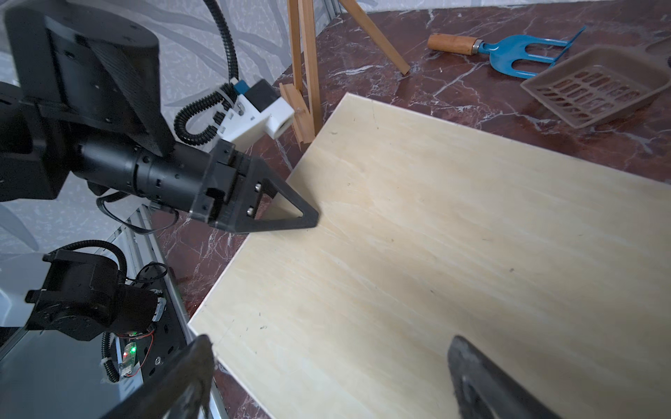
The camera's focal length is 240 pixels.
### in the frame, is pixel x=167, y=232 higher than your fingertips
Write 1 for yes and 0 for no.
1.

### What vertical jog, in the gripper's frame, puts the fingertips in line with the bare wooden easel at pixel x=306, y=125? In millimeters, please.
The up/down offset of the bare wooden easel at pixel x=306, y=125 from the tool axis, in the gripper frame, is 32 millimeters up.

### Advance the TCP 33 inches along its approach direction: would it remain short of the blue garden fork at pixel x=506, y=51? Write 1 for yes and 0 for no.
0

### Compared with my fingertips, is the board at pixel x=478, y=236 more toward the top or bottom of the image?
The board at pixel x=478, y=236 is nearer the top of the image than the fingertips.

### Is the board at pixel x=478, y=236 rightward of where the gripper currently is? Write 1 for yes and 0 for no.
1

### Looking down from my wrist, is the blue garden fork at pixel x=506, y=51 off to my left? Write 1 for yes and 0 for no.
0

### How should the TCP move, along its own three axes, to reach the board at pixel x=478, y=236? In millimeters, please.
In the gripper frame, the offset from the fingertips to the board at pixel x=478, y=236 is 130 millimeters to the right, 22 millimeters down and 112 millimeters forward.

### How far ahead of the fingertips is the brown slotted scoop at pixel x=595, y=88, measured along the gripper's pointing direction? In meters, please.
0.245 meters in the pointing direction.

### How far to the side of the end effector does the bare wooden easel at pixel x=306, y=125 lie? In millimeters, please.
39 millimeters to the left.

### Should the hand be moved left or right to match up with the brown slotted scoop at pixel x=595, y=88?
Going by the photo, right.

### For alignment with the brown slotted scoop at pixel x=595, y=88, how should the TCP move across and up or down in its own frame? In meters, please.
You'd move 0.309 meters to the right and 0.085 meters up.

